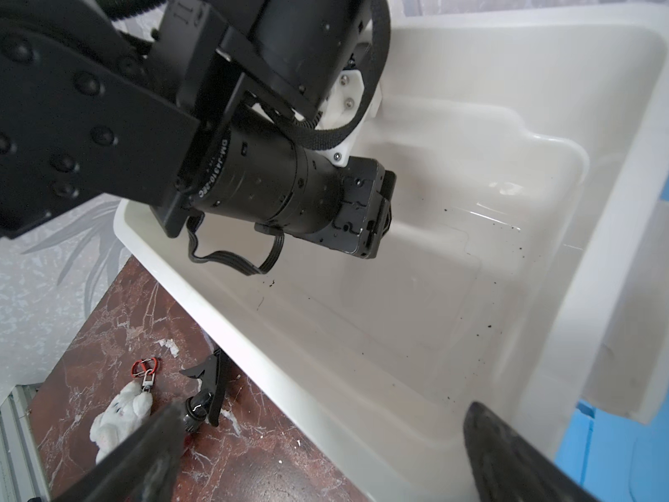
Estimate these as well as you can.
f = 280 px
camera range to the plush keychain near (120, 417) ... 32.0 cm.
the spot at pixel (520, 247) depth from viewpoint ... 27.4 cm.
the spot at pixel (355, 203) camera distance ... 20.2 cm.
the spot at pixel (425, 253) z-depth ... 30.5 cm.
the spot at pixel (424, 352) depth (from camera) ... 26.9 cm.
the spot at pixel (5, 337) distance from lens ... 44.9 cm.
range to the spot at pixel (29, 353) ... 48.1 cm.
